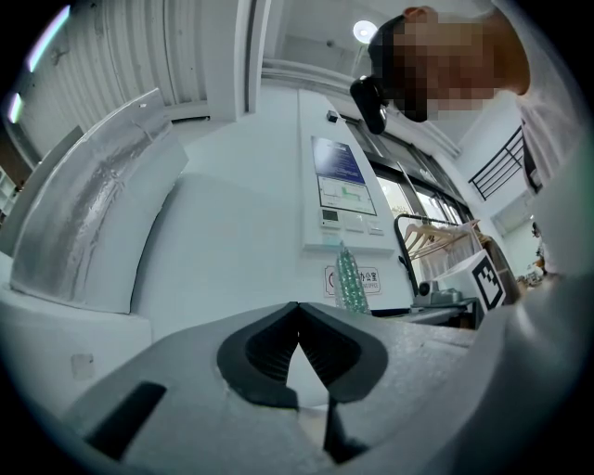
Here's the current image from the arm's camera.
### Please tell me whether the point at (303, 290) or the point at (322, 106) is farther from the camera. Reply in plain English.
The point at (322, 106) is further away.

### Measure how far the point at (400, 203) and the point at (303, 290) are from each other. Reply in plain English.
Roughly 163.6 centimeters.

### distance from the point at (196, 248) to the point at (339, 281)? Reply in plain English.
Approximately 51.3 centimeters.

### Checking: how far is the point at (173, 277) from my camera right now? Reply in plain English.
Looks like 36.9 centimeters.

